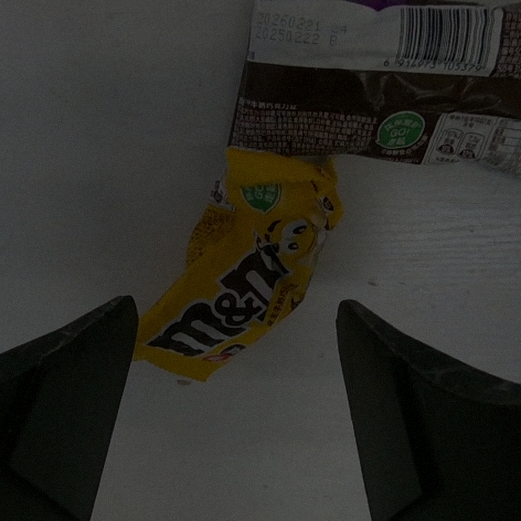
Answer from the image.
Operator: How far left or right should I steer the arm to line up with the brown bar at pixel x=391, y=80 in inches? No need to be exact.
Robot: 2 in to the right
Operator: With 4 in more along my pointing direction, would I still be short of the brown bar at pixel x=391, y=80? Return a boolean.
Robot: false
